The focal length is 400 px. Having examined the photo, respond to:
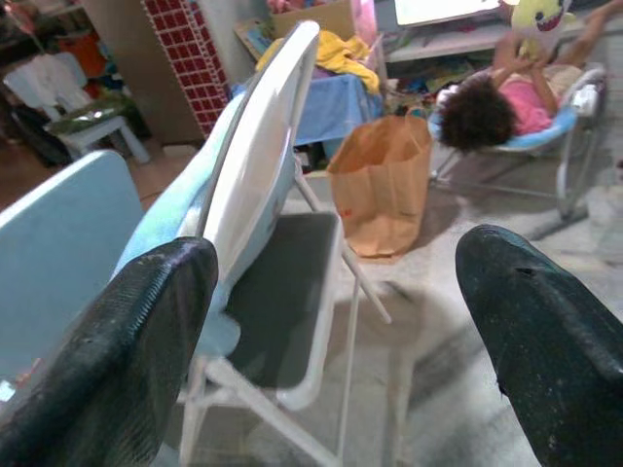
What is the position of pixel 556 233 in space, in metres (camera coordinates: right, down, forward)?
(0.655, -0.004, 1.076)

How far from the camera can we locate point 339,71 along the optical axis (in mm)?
1266

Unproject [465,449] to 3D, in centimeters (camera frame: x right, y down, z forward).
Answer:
(28.7, 41.1, 75.7)

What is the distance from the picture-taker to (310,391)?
507 mm

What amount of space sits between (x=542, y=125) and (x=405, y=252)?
0.484 meters

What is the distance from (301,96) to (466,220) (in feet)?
2.675

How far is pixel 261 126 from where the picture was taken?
1.160ft

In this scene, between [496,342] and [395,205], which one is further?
[395,205]

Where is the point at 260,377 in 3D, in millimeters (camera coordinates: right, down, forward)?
(-72, 186, 516)

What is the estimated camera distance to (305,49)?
45.2cm

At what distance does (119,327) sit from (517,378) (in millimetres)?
71

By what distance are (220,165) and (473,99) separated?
2.679ft

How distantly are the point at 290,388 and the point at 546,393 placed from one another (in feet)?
1.537

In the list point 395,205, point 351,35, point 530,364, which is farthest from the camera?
point 351,35

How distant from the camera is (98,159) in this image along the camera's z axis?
2.065 ft

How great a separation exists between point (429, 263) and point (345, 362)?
37.3cm

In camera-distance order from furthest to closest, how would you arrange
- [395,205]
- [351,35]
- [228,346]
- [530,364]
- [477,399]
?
[351,35]
[395,205]
[477,399]
[228,346]
[530,364]

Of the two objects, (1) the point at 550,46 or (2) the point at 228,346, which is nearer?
(2) the point at 228,346

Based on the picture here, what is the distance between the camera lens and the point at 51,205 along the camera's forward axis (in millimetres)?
558

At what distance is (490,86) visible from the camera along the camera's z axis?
0.948 meters

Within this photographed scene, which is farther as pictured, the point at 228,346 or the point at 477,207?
the point at 477,207

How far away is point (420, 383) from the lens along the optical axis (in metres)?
0.866

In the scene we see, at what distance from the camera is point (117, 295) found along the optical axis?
66mm
